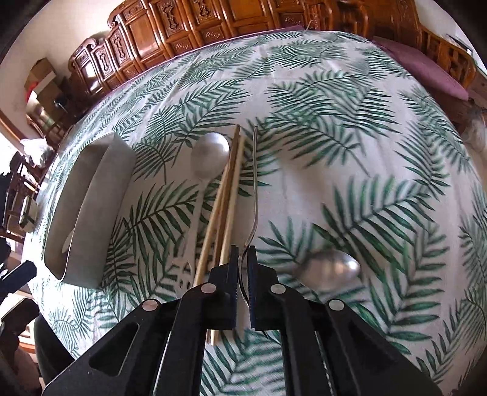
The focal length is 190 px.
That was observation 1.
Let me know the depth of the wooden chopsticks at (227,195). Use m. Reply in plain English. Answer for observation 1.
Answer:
I'd estimate 0.162m.
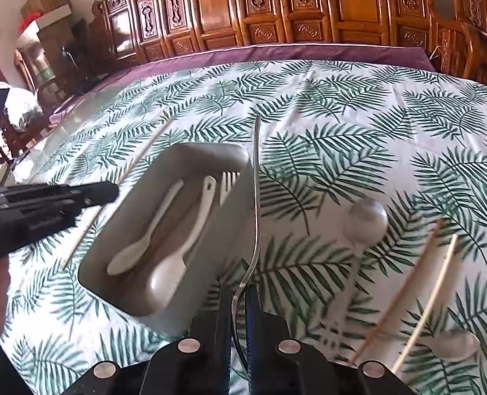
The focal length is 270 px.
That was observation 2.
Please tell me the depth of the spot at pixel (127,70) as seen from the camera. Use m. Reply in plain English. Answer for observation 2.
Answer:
It's roughly 1.485m from the lens.
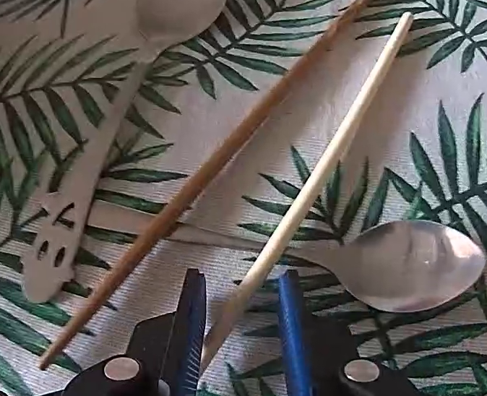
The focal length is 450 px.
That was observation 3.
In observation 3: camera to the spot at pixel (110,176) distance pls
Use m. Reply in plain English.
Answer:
Somewhere near 0.153m.
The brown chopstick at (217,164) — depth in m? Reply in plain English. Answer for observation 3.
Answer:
The camera is 0.151m from the brown chopstick at (217,164).
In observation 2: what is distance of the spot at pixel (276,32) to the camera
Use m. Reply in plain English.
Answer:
Estimated at 1.127m.
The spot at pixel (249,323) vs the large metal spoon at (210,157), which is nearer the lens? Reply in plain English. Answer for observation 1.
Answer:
The spot at pixel (249,323) is nearer the lens.
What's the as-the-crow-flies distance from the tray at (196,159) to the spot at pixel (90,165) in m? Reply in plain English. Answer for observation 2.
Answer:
About 0.284m.
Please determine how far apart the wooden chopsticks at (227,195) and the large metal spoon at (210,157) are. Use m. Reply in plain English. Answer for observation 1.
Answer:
Close to 0.047m.
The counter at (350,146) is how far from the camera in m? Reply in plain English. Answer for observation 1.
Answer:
0.155m, roughly.
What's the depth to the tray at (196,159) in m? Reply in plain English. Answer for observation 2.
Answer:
Roughly 0.338m.
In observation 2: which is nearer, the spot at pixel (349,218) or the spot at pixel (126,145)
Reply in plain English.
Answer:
Looks like the spot at pixel (349,218).
